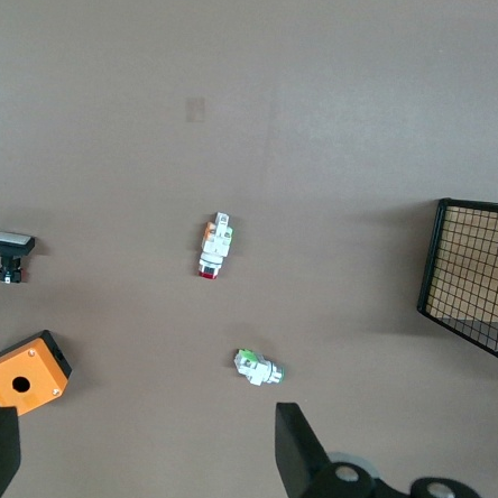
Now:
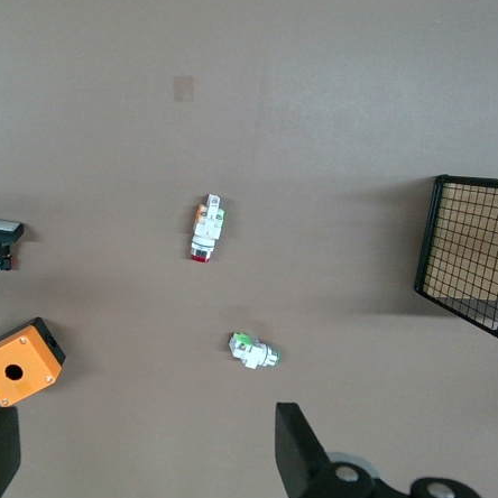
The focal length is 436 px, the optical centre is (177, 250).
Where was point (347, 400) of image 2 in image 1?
[350, 419]
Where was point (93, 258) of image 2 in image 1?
[102, 272]
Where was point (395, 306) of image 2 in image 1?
[398, 326]
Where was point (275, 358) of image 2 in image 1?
[279, 375]
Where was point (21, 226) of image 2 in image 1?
[33, 239]
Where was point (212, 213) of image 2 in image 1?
[221, 231]
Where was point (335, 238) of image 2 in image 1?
[341, 257]
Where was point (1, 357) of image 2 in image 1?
[9, 369]
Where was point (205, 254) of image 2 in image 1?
[213, 270]
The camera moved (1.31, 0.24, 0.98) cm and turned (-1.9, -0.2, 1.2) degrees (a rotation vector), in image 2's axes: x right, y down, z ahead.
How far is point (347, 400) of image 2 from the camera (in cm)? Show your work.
Same point in image 1: (350, 419)
Lens distortion: small
Corrected for the turn = (350, 419) rotated by (1.9, 0.2, -1.2) degrees = (353, 399)
Disparity in x = 353 - 347 = 6 px, too small to triangulate
Depth ~ 61.9 cm
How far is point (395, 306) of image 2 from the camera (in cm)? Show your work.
Same point in image 1: (398, 326)
Lens distortion: small
Corrected for the turn = (398, 326) rotated by (1.9, 0.2, -1.2) degrees = (400, 307)
Disparity in x = 400 - 395 = 5 px, too small to triangulate
Depth ~ 58.8 cm
